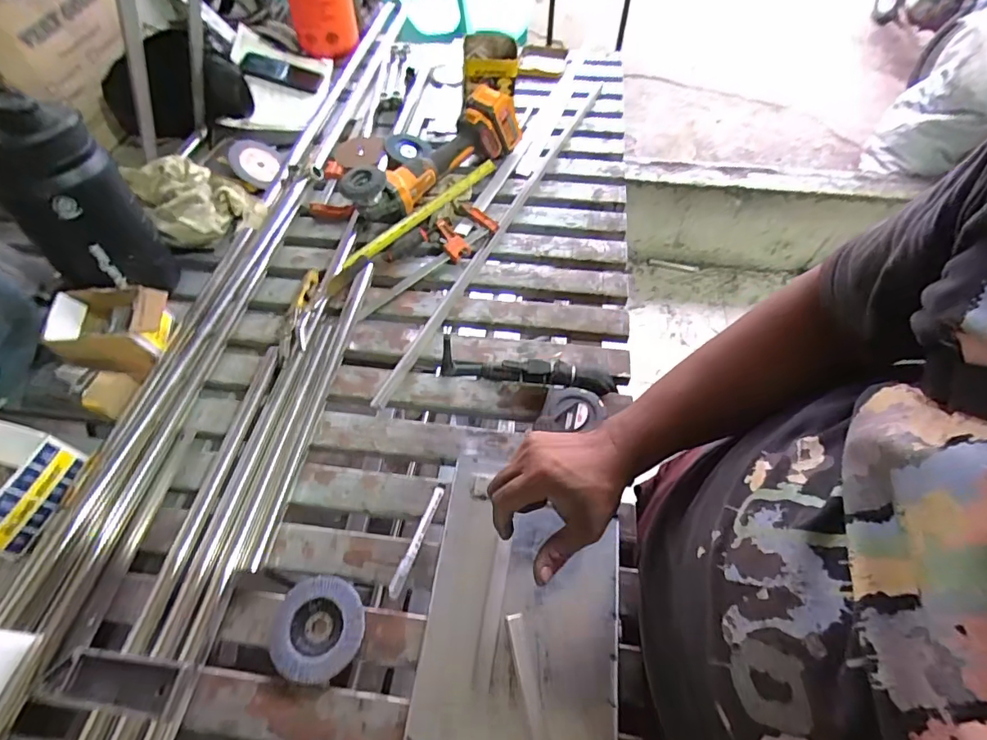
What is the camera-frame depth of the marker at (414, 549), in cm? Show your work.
Opposite edges: (439, 484), (390, 600)
Physical size across the line of sight ≈ 14.6 cm
Apparent size = √((439 − 390)² + (600 − 484)²) = 126 px
Focal length ≈ 480 px
Depth = focal length × physical size / apparent size = 480 × 14.6 / 126 = 55.6 cm
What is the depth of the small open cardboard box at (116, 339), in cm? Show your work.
Opposite edges: (42, 334), (173, 333)
Physical size across the line of sight ≈ 18.6 cm
Apparent size = √((173 − 42)² + (334 − 333)²) = 131 px
Depth = focal length × physical size / apparent size = 480 × 18.6 / 131 = 68.2 cm
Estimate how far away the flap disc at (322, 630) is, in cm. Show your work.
Opposite edges: (316, 575), (316, 686)
Physical size across the line of sight ≈ 11.7 cm
Apparent size = 686 − 575 = 111 px
Depth = focal length × physical size / apparent size = 480 × 11.7 / 111 = 50.6 cm
